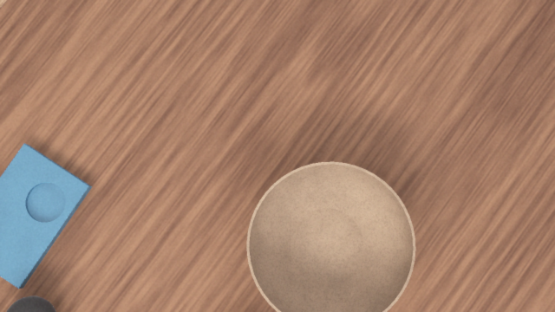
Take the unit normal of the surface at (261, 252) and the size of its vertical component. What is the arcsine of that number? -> roughly 38 degrees
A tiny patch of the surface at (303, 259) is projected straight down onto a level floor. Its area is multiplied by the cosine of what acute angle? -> roughly 0 degrees
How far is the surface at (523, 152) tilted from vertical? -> roughly 90 degrees
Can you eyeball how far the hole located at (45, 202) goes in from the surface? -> roughly 4mm
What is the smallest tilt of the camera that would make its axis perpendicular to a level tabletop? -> roughly 8 degrees
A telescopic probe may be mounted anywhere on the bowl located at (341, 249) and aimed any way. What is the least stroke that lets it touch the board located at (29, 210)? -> roughly 140mm
